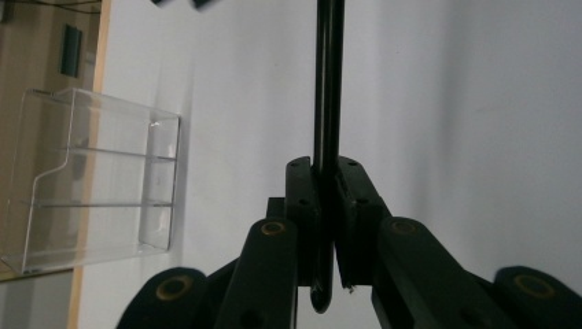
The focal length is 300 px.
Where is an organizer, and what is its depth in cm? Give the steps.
Location: (91, 200)
Edges: (84, 261), (97, 95)
Apparent span = √((97 - 84)² + (261 - 95)²) = 167 px
Real span ≈ 12.2 cm
Depth = focal length · real span / apparent span = 300 · 12.2 / 167 = 21.9 cm
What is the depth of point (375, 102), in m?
0.164
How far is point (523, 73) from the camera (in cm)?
12.5
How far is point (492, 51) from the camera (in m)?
0.133
